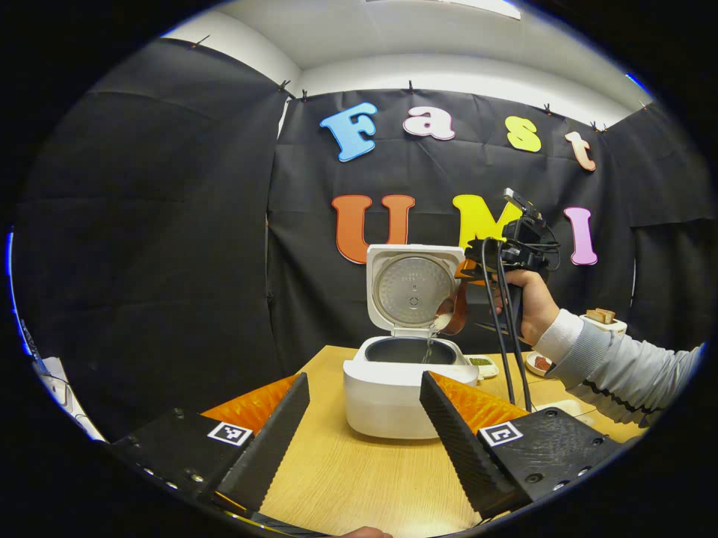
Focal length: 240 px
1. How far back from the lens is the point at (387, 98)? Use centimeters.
approx. 83.6cm
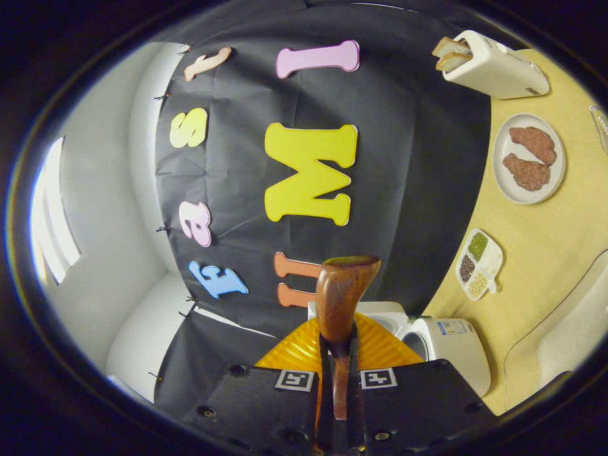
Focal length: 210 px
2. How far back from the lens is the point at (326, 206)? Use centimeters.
approx. 64.2cm
